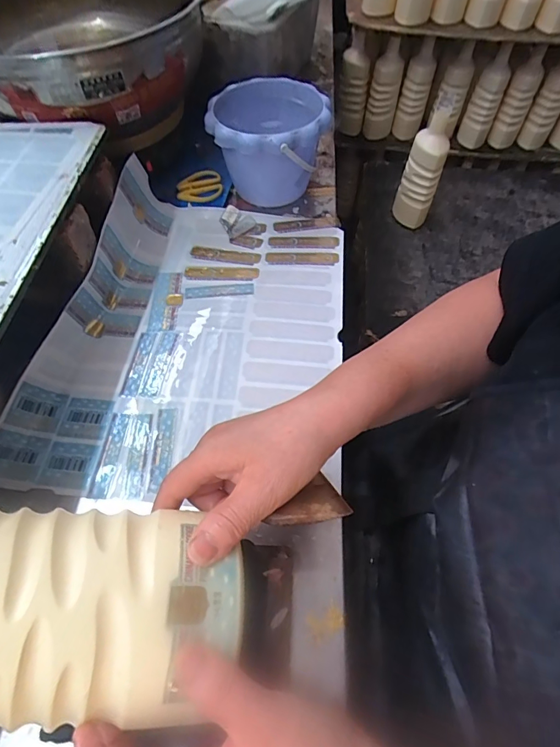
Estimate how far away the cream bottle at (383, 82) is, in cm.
105.8
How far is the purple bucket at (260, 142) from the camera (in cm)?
54.8
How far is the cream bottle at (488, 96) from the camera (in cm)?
108.6
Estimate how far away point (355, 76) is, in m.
1.022
